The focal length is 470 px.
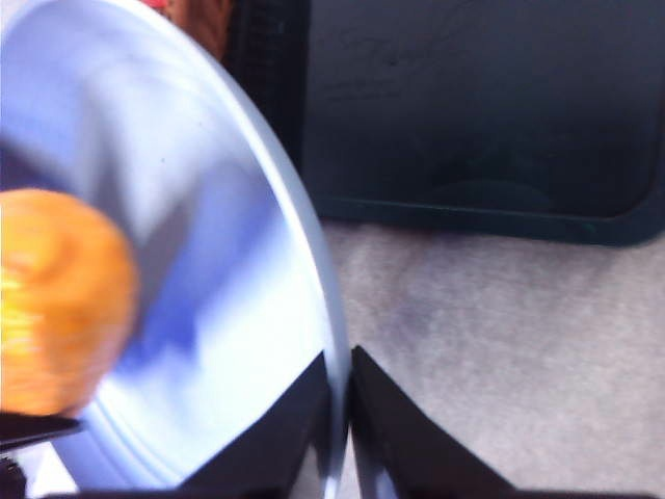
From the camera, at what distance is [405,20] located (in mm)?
244

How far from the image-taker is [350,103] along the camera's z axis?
0.867 feet

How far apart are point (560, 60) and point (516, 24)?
28 mm

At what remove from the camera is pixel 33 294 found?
0.432ft

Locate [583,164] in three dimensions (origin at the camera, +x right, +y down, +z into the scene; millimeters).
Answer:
(96, -33, 187)

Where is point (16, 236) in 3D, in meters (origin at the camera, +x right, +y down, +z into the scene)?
(-0.091, -0.003, 0.131)

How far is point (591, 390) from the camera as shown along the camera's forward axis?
183mm

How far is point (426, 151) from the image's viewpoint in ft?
0.77

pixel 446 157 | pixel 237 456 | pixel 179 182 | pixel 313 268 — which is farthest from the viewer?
pixel 446 157

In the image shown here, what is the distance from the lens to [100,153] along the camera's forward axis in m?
0.17

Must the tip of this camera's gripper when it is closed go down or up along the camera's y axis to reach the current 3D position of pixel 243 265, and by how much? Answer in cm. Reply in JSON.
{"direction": "up", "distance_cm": 2.4}

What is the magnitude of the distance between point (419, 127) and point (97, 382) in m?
0.18

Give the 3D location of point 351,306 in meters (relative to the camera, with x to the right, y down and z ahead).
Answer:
(0.006, 0.032, 0.257)

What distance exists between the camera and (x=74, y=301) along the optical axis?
136 mm

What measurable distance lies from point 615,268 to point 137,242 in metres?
0.18

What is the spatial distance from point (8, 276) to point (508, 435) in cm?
19.2

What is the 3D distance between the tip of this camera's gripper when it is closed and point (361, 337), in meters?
0.13

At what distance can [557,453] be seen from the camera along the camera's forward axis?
0.618 feet

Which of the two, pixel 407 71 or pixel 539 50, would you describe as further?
pixel 407 71

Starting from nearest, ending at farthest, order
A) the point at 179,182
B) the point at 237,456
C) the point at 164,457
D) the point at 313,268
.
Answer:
1. the point at 237,456
2. the point at 313,268
3. the point at 179,182
4. the point at 164,457

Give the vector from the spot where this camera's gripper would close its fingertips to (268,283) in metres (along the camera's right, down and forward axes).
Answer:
(-0.022, -0.019, 0.014)

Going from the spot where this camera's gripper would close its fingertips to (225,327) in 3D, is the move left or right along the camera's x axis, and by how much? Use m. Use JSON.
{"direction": "left", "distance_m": 0.038}

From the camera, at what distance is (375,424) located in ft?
0.27

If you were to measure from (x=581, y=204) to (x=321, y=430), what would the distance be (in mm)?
147

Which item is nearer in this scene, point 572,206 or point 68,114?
point 68,114

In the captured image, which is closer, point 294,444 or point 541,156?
point 294,444

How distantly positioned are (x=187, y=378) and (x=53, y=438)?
64mm
